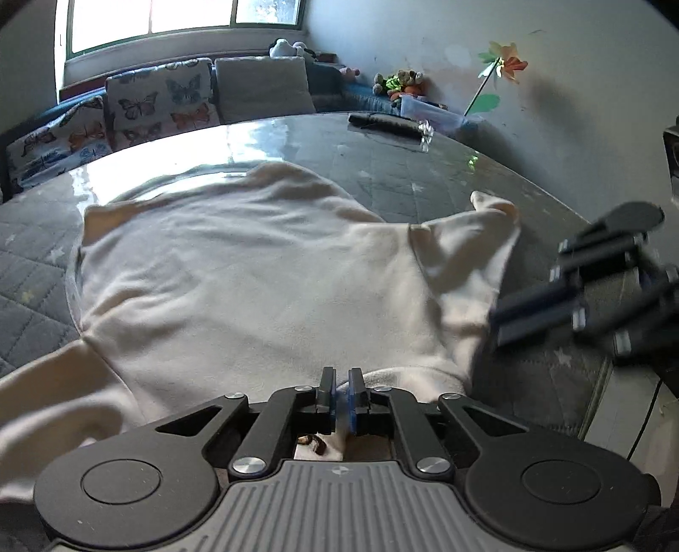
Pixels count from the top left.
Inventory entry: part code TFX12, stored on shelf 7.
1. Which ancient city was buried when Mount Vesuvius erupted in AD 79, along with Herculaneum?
Pompeii
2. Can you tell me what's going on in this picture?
A cream-coloured garment is spread on a shiny grey quilted table in front of a black gripper, with a second gripper at the right and a sofa with butterfly cushions under a window behind.
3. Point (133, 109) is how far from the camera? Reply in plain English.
I'd estimate 114.0 centimetres.
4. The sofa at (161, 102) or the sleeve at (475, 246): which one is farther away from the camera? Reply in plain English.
The sofa is further away.
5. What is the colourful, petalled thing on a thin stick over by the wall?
It looks like a toy pinwheel shaped like a flower.
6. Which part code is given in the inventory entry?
TFX12
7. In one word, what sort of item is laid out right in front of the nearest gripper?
Garment
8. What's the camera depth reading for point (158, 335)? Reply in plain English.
It's 18.0 centimetres away.
